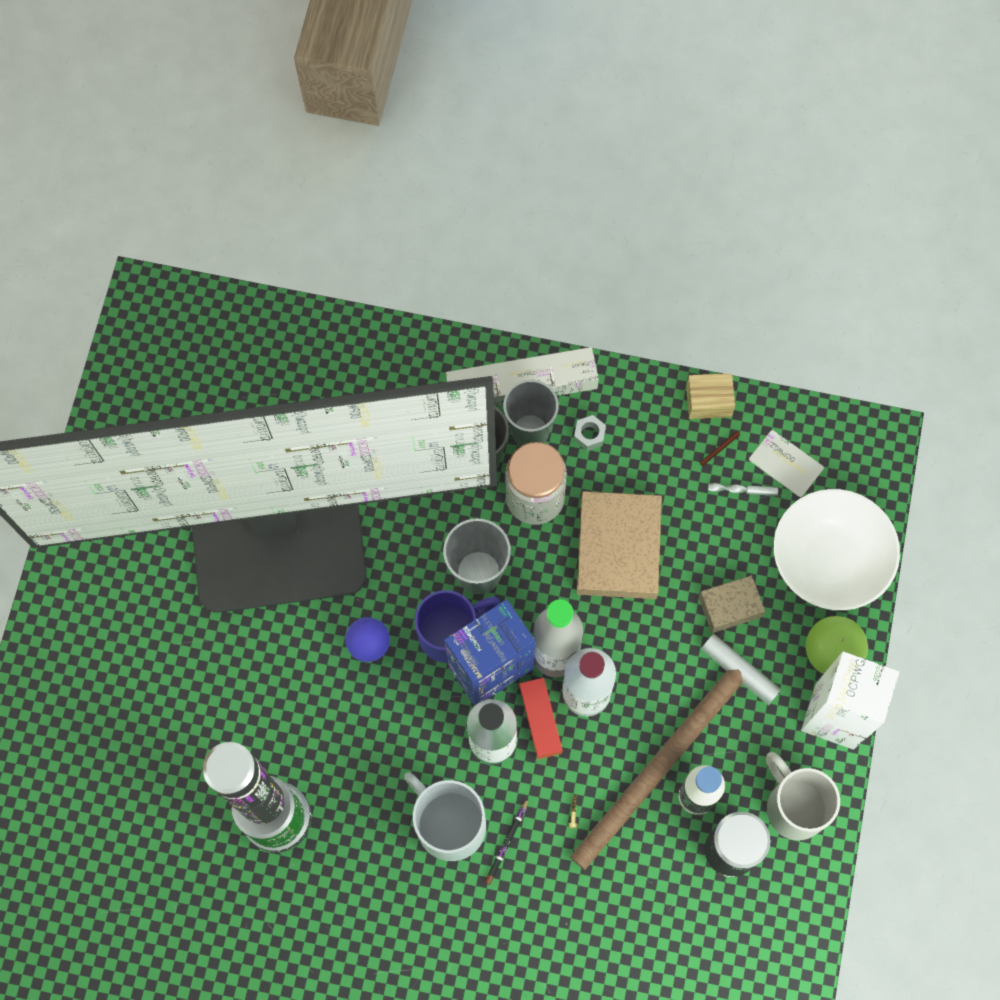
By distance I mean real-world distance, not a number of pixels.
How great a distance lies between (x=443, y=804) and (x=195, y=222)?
157.5cm

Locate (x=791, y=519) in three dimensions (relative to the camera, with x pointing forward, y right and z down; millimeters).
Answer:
(2290, 378, 25)

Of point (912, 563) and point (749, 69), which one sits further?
point (749, 69)

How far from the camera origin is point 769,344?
330.2cm

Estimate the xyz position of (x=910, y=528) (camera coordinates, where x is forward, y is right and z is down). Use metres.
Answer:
(3.193, 0.743, 0.052)

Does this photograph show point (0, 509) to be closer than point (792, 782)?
Yes

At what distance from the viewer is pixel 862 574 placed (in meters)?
2.293

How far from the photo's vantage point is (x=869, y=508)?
2.286 meters

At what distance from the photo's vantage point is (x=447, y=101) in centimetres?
345.9

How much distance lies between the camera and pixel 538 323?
331.8cm

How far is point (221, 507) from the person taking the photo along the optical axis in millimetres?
2135

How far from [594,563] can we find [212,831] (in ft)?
1.934

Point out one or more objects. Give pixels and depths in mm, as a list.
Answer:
- box (619, 545): 2281 mm

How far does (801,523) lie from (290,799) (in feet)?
2.467

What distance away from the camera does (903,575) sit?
316.7cm

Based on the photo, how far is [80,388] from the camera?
7.828 ft

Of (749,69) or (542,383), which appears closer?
(542,383)

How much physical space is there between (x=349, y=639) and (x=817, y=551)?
61.9cm
